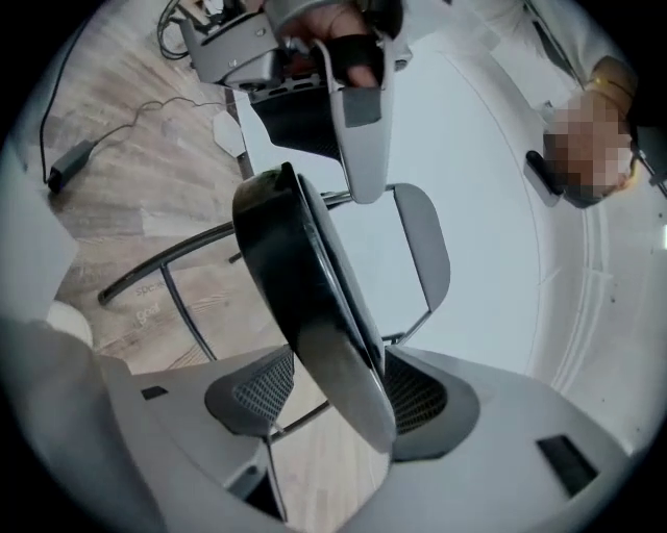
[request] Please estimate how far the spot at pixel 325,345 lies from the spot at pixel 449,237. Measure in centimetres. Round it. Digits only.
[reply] 106
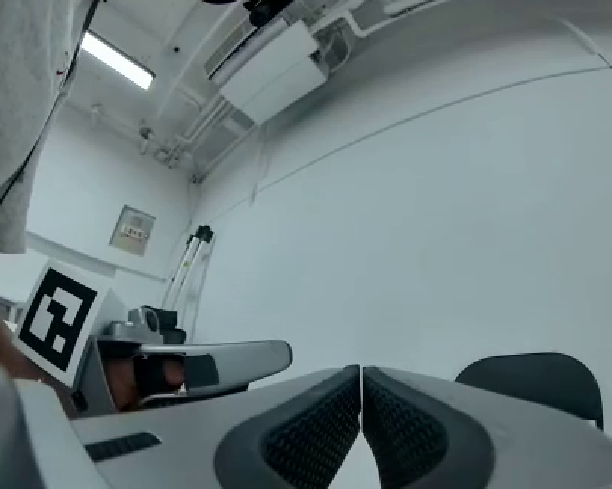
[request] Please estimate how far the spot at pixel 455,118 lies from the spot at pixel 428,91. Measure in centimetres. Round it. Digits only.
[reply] 31
